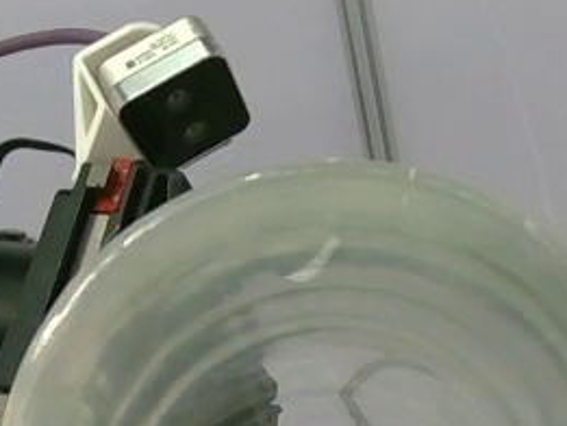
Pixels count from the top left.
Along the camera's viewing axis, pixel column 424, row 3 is 0.953 metres out.
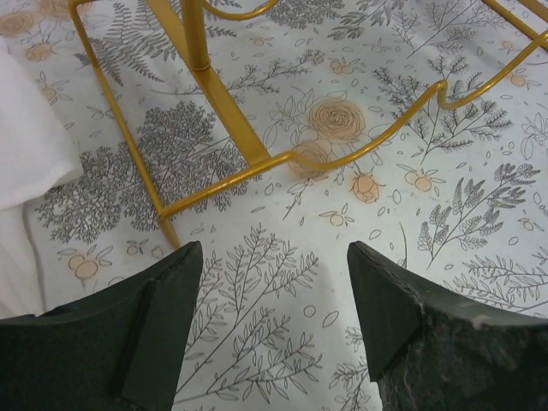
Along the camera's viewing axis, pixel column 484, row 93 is 0.253 metres out.
